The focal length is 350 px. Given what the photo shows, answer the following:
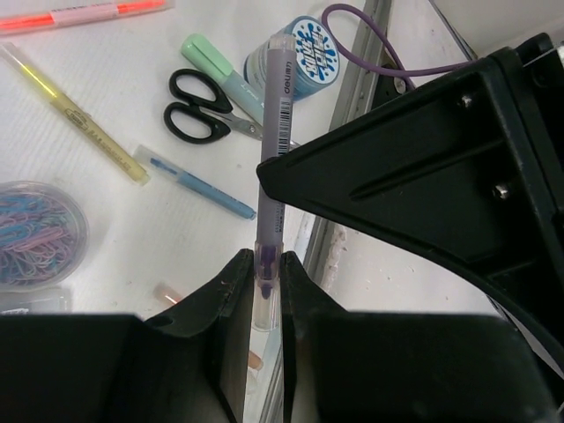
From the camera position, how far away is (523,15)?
59.6 cm

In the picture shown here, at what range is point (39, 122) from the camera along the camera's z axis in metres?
0.229

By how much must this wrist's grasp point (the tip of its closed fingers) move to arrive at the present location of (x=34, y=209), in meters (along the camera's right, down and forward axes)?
(-0.131, -0.021, 0.041)

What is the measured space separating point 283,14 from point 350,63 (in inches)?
4.52

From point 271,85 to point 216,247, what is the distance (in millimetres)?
199

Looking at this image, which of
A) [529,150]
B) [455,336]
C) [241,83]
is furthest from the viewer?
[241,83]

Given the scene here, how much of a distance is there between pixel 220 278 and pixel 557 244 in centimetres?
9.8

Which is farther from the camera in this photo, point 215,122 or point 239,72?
point 239,72

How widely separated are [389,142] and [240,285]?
67mm

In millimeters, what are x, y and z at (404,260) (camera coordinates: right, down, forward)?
(179, 61, 486)

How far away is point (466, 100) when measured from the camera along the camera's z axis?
4.02 inches

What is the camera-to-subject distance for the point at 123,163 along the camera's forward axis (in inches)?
9.97

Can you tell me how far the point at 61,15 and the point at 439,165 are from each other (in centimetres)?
27.1

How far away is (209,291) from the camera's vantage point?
0.317 feet

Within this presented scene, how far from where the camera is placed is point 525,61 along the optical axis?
0.097 meters

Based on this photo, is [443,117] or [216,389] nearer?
[216,389]

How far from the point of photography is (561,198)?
93mm

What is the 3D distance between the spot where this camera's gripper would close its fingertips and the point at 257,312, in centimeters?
2.5

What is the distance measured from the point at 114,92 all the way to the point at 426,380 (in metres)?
0.290

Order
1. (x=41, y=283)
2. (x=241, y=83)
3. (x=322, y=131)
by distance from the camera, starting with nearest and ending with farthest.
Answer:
(x=41, y=283), (x=241, y=83), (x=322, y=131)

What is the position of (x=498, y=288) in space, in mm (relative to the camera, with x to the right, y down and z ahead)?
(69, 22, 106)

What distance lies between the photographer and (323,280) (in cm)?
38.3

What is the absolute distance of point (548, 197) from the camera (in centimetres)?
9.4

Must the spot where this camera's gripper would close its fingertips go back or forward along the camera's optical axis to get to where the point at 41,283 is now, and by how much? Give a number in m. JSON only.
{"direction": "forward", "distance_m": 0.035}

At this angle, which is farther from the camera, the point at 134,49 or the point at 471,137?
the point at 134,49

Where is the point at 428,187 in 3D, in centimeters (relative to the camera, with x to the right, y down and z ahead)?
(4.9, -1.0, 11.3)

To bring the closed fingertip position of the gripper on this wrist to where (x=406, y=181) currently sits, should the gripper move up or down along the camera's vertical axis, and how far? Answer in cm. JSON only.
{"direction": "up", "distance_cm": 2.9}
